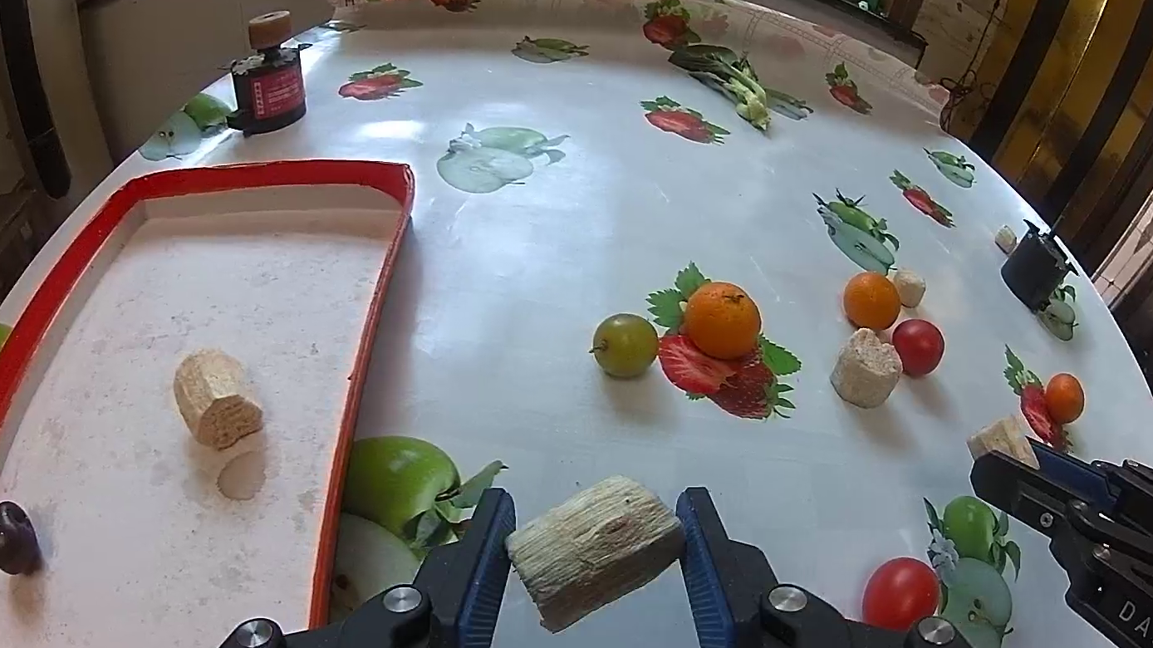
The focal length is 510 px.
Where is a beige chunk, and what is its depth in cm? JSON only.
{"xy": [218, 399], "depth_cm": 14.3}
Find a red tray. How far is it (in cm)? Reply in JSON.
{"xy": [301, 326], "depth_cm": 20.0}
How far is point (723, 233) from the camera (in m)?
0.300
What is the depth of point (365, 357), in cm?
17.1
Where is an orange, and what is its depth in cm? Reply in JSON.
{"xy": [721, 320], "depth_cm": 21.8}
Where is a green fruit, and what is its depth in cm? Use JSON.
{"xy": [625, 345], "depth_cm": 20.6}
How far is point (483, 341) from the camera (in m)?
0.218
